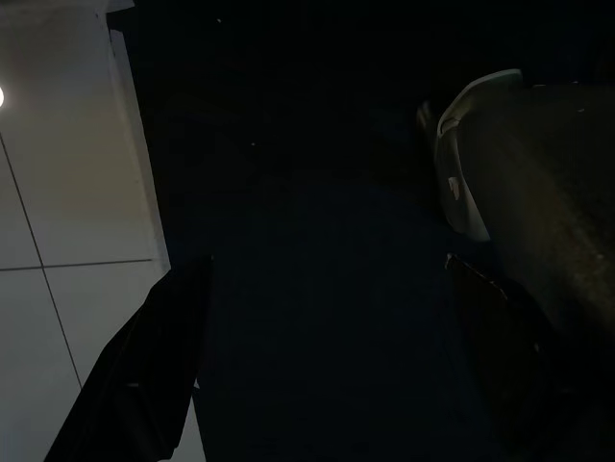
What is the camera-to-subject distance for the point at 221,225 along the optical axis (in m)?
0.583

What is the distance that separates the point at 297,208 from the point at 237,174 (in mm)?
99

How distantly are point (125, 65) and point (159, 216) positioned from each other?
0.700 ft

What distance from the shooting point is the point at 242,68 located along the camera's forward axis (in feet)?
1.748

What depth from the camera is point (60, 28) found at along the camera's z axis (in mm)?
541

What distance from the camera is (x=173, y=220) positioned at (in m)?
0.590

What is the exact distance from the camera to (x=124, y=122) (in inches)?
22.03

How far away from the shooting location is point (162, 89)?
21.62 inches

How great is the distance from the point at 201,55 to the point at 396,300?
1.467 feet

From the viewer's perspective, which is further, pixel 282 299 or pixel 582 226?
pixel 282 299

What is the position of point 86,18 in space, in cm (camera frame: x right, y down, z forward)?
(-30.8, -28.2, 53.5)

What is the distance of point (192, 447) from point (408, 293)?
1.481 feet

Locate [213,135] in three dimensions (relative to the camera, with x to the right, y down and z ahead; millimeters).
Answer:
(-139, -128, 558)

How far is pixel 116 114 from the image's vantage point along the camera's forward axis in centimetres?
56.0

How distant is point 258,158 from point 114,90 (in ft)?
0.731

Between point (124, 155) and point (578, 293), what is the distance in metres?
0.600

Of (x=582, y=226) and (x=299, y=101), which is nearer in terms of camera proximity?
(x=582, y=226)

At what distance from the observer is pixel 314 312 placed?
1.975 ft

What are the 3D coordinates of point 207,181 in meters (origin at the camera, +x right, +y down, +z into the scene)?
(-0.152, -0.064, 0.573)

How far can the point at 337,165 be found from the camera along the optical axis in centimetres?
55.3

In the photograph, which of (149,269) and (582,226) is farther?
(149,269)
